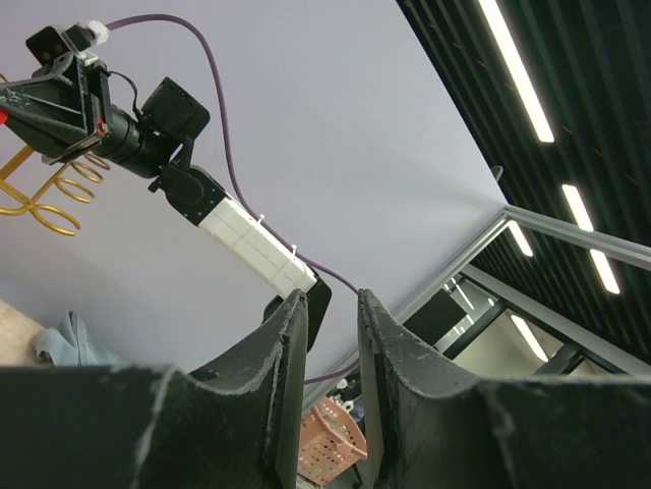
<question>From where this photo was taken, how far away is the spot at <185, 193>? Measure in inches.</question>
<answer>19.0 inches</answer>
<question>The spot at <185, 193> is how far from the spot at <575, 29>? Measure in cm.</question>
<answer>221.3 centimetres</answer>
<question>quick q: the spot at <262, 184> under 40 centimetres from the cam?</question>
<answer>no</answer>
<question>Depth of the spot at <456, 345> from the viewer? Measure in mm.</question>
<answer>4851 millimetres</answer>
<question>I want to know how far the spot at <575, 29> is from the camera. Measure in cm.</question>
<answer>191.3 centimetres</answer>
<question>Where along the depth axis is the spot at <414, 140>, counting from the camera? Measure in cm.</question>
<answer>91.0 centimetres</answer>
